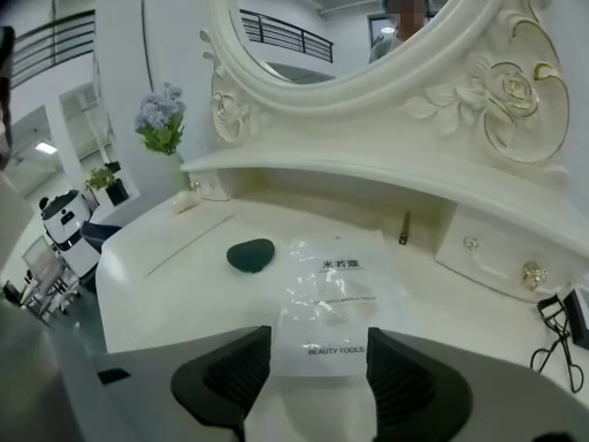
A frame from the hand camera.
Q1. Compute the depth of the tabletop at <159, 276> in camera coordinates.
A1. 0.185 m

Q2. How wide is the dark round puff at <252, 256>, so I know how far to open the claw?
A2. 0.053 m

